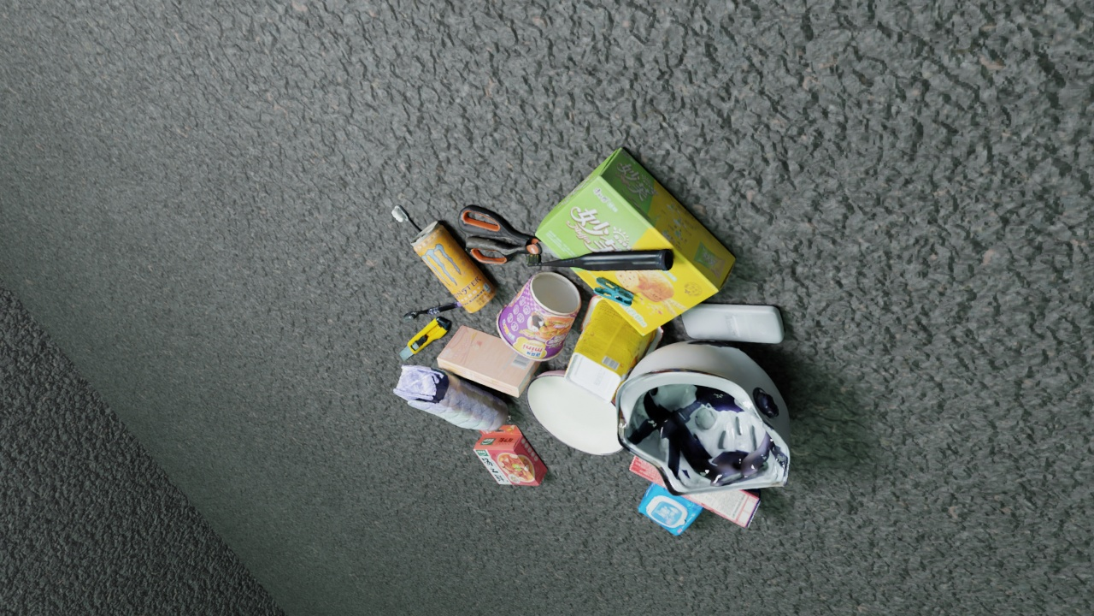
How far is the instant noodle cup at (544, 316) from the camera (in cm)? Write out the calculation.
Edge pixels: (572, 282), (514, 350)
True size across the line of sight ~ 13.2 cm
Apparent size = sqrt((572 - 514)**2 + (350 - 282)**2) = 89 px
Focal length ~ 780 px
Depth = focal length * true size / apparent size = 780 * 13.2 / 89 = 115.7 cm
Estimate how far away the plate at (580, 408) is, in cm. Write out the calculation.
Edge pixels: (528, 386), (622, 449)
True size across the line of sight ~ 19.1 cm
Apparent size = sqrt((622 - 528)**2 + (449 - 386)**2) = 113 px
Depth = focal length * true size / apparent size = 780 * 19.1 / 113 = 131.8 cm
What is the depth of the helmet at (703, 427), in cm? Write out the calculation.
Edge pixels: (618, 417), (789, 417)
True size across the line of sight ~ 23.5 cm
Apparent size = 789 - 618 = 171 px
Depth = focal length * true size / apparent size = 780 * 23.5 / 171 = 107.2 cm
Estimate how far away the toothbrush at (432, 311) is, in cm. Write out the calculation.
Edge pixels: (403, 318), (461, 305)
True size across the line of sight ~ 10.3 cm
Apparent size = sqrt((461 - 403)**2 + (318 - 305)**2) = 59 px
Depth = focal length * true size / apparent size = 780 * 10.3 / 59 = 136.2 cm
